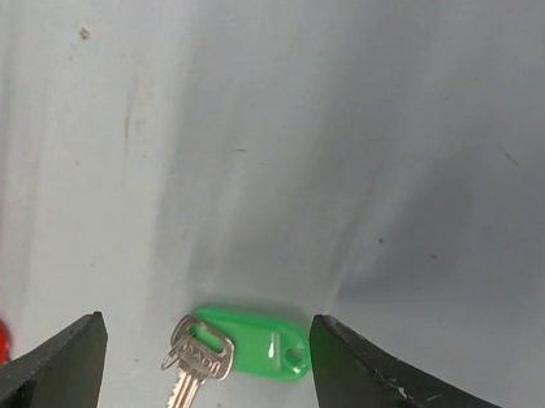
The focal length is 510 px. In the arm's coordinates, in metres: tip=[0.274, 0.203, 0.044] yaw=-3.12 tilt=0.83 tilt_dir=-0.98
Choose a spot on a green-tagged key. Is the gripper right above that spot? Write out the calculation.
Green-tagged key: pixel (271, 347)
Where the gripper would land: (255, 299)
Error right in the picture ≈ 0.008 m
Error up in the picture ≈ -0.015 m
Picture right, in the arm's axes = (cos(yaw), sin(yaw)) = (cos(-3.12), sin(-3.12)) = (-1.000, -0.022)
Picture up, in the arm's axes = (-sin(yaw), cos(yaw)) = (0.022, -1.000)
Move = error right × picture right + error up × picture up = 0.008 × (-1.000, -0.022) + (-0.015) × (0.022, -1.000) = (-0.008, 0.015) m
New position = tip + move = (0.274, 0.203) + (-0.008, 0.015) = (0.266, 0.218) m
Distance to move = √((-0.008)² + 0.015²) = 0.017 m
Lined up (within 0.02 m)? 0.017 < 0.02, so yes
